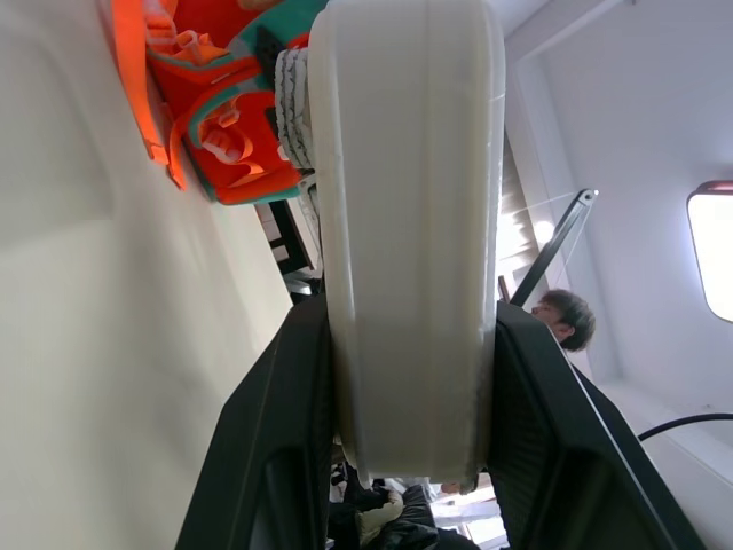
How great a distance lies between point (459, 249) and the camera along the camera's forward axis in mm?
68

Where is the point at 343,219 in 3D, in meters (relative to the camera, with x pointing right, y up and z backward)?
(-0.004, 0.009, -0.069)

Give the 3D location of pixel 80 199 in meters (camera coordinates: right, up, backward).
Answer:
(-0.131, 0.035, -0.204)

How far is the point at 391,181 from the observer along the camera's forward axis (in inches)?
2.70

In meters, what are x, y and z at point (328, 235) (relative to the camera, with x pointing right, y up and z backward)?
(-0.006, 0.006, -0.070)

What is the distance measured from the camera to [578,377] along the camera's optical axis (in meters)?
0.065

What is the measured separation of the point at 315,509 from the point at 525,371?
36 millimetres

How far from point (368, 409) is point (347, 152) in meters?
0.042

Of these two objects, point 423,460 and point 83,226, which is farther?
point 83,226

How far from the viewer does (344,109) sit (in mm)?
68

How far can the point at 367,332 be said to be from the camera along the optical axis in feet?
0.233

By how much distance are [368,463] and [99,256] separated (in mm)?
182

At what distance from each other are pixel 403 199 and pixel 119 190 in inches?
8.86

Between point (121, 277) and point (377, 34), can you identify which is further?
point (121, 277)

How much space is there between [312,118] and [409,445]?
56mm

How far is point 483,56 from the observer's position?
0.217ft

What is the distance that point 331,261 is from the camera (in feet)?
0.231

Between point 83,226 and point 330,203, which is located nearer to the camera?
point 330,203

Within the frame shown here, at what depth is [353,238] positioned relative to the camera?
6.9 centimetres

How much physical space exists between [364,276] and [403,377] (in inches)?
0.70

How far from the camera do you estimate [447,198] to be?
68 mm
